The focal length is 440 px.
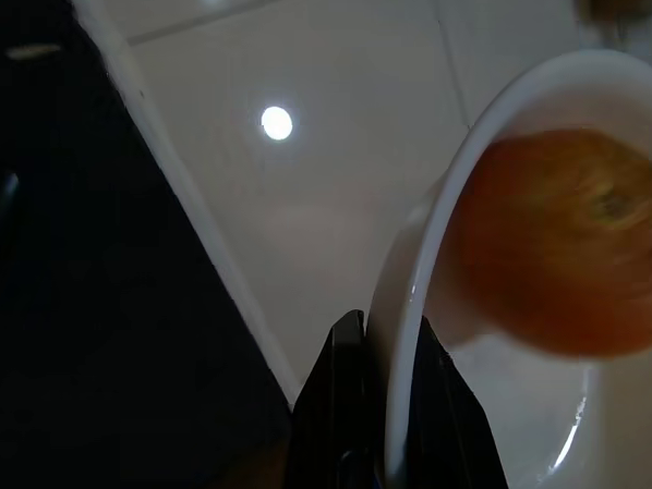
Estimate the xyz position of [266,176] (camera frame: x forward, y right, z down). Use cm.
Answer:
(64.4, -8.6, -9.8)

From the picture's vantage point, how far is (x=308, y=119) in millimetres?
667

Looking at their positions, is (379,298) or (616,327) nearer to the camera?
(379,298)

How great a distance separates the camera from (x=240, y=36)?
2.022ft

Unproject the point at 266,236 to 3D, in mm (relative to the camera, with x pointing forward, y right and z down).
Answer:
(651, -87, -11)

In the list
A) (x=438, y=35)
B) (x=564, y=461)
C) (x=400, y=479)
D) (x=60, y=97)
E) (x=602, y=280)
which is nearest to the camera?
(x=400, y=479)

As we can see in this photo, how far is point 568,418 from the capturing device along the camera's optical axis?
15.0cm

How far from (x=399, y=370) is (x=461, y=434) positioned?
0.014 meters

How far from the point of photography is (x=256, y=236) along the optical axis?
64.5 centimetres

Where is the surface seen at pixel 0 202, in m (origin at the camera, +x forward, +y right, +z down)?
(0.504, -0.368, -0.048)

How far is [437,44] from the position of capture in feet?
2.556

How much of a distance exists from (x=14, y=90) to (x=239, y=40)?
280 millimetres

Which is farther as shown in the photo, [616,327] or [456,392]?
[616,327]

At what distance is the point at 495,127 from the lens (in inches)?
3.13

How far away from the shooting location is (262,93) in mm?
634

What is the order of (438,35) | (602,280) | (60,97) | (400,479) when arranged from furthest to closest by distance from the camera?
(438,35) > (60,97) > (602,280) > (400,479)

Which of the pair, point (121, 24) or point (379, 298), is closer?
point (379, 298)

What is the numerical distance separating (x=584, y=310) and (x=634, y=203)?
0.031m

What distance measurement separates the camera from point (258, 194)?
641 mm

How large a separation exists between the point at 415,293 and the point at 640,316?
0.282ft

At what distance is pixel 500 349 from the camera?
0.135 metres

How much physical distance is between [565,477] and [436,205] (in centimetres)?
12.7

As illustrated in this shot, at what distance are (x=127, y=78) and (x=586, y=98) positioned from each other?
1.895 ft
